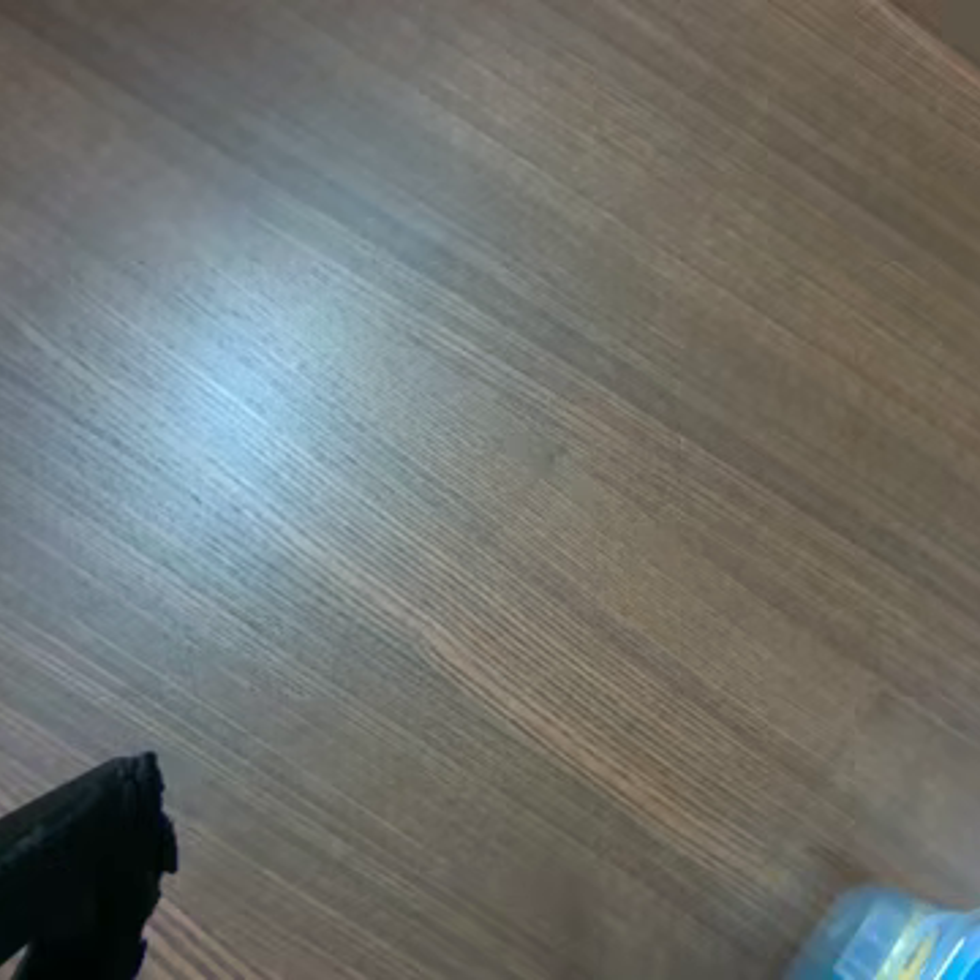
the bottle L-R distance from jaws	right by 11.1 cm
